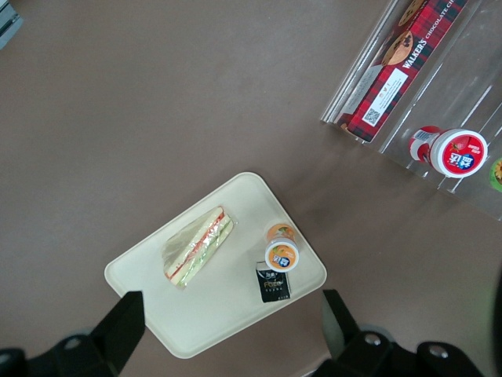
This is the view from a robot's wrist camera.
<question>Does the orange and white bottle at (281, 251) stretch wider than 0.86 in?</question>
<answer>yes</answer>
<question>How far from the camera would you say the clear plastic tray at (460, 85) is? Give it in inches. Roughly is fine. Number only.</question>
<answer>19</answer>
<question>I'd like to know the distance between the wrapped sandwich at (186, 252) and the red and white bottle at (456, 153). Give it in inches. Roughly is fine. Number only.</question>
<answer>18</answer>
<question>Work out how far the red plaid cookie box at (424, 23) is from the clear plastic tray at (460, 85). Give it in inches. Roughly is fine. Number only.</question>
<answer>6</answer>
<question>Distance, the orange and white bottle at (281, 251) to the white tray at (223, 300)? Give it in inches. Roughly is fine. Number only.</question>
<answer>8</answer>
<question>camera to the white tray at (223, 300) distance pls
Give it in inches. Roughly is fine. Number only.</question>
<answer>24</answer>
